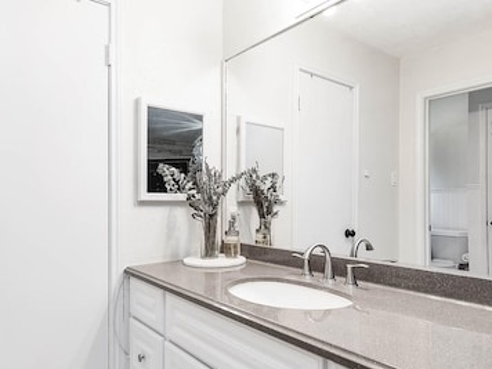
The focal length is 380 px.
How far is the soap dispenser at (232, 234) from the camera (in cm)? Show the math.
Edges: (233, 212), (233, 257)
Physical size ≈ 22.6 cm
Size in the image = 257 - 212 = 45 px
Depth = focal length * physical size / size in the image = 380 * 22.6 / 45 = 190.8 cm
